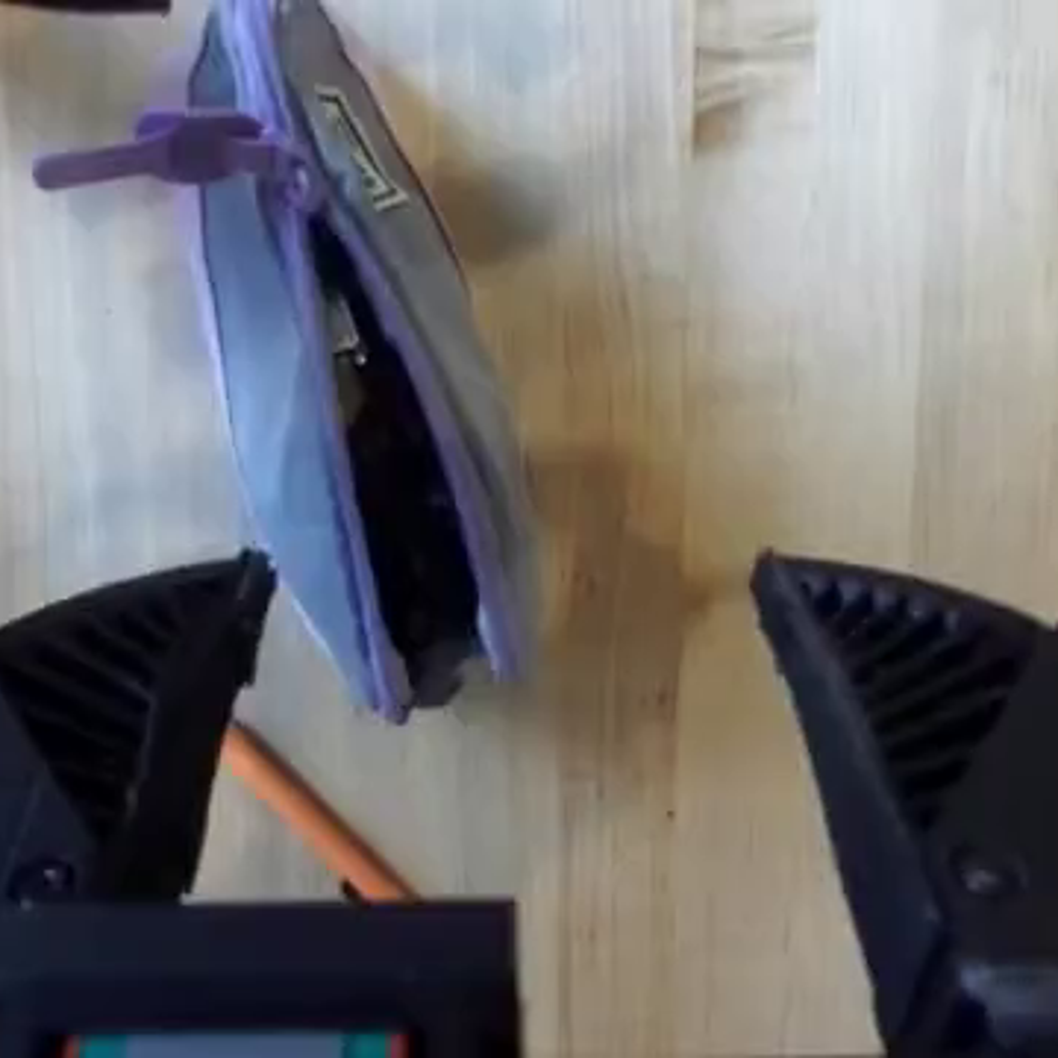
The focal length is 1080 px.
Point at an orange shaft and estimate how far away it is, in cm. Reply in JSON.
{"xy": [271, 780], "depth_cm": 38.0}
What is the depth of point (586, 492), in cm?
39.1
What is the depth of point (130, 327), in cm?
36.1
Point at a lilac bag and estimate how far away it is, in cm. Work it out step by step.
Location: (362, 395)
Opposite edges: (231, 423), (463, 280)
Size in pixels = sqrt((463 - 231)^2 + (423 - 280)^2) = 273 px
True size: about 8.2 cm
Depth = focal length * true size / size in pixels = 1080 * 8.2 / 273 = 32.4 cm
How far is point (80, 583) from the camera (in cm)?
36.7
